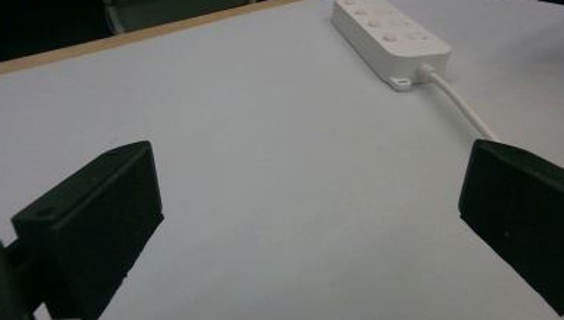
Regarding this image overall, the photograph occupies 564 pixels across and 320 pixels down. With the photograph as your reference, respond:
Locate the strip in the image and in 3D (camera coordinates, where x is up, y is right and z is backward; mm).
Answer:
(390, 35), at (135, 118, -341)

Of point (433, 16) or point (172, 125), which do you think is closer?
point (172, 125)

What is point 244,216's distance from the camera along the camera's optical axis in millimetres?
206

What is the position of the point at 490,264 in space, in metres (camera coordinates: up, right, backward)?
(-0.059, 0.119, -0.175)

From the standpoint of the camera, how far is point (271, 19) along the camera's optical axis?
478 mm

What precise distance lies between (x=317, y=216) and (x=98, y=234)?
0.153 metres

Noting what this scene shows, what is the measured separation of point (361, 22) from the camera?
376mm

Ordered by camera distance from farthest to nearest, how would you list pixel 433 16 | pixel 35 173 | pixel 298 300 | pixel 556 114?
pixel 433 16 > pixel 556 114 > pixel 35 173 > pixel 298 300

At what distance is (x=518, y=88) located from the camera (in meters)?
0.319

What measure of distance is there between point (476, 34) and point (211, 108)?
0.376 meters

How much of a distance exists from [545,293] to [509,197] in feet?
0.072

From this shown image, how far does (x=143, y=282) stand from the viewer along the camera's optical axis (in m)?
0.173

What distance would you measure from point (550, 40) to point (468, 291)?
416mm

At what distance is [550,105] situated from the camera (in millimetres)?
293

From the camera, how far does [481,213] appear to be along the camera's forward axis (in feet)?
0.275

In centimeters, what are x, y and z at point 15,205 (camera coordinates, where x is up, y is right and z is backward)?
(-3.2, -18.3, -21.8)

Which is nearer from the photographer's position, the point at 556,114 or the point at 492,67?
the point at 556,114

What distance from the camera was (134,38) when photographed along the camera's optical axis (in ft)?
1.540
